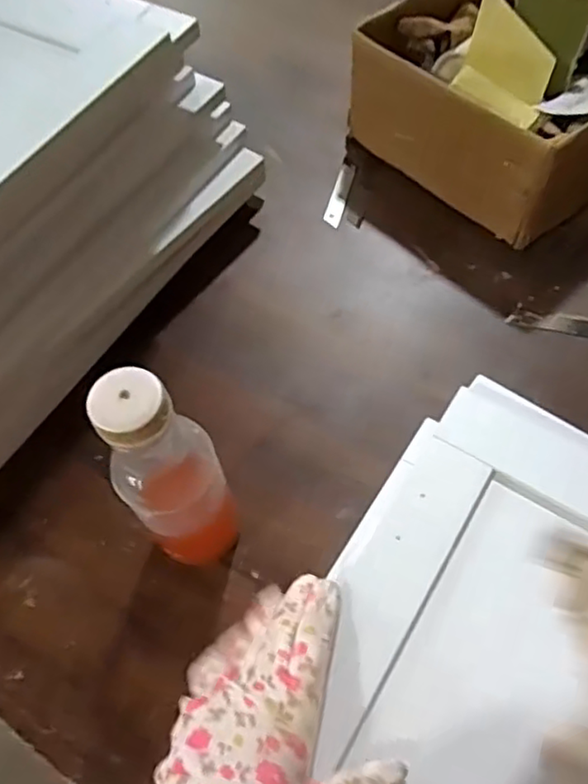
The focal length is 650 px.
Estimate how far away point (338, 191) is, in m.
0.675
